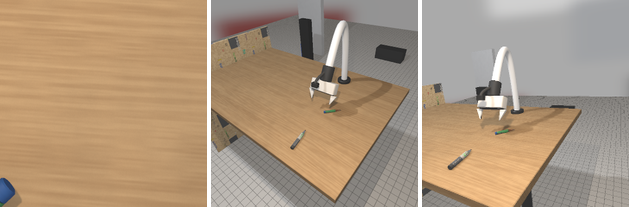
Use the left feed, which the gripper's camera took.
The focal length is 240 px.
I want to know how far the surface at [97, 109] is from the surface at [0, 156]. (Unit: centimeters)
7.7 centimetres

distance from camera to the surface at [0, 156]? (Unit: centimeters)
16.2 centimetres

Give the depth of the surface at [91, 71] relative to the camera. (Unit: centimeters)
18.4 centimetres

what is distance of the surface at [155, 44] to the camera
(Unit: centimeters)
19.7 centimetres

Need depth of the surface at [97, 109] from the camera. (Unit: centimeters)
18.1 centimetres

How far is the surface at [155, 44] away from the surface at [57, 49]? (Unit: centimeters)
7.5 centimetres

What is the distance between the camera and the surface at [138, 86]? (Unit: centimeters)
18.9 centimetres

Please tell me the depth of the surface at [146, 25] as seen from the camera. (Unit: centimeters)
19.9 centimetres

